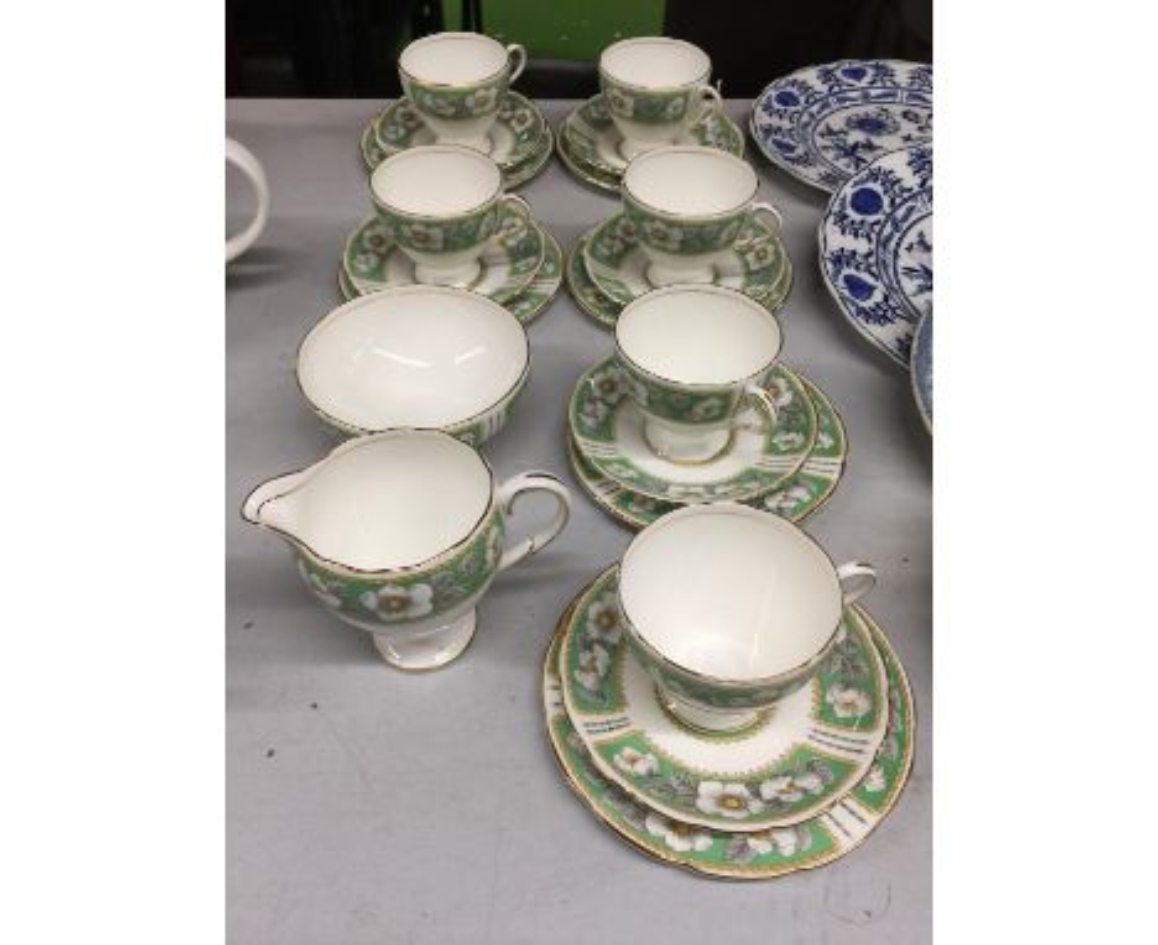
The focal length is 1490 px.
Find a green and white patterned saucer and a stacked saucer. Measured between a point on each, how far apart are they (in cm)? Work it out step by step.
Green and white patterned saucer: at (741, 847), depth ≈ 64.1 cm
Stacked saucer: at (706, 750), depth ≈ 66.8 cm
Offset in the image plane ≈ 3.9 cm
Depth offset = 66.8 − 64.1 = 2.7 cm
Total distance = √(offset in the image plane² + depth offset²) = √(3.9² + 2.7²) = 4.7 cm
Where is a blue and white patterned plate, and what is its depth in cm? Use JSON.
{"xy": [882, 248], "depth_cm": 91.4}
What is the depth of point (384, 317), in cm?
84.4
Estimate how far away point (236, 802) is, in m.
0.667
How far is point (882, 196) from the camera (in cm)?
93.8
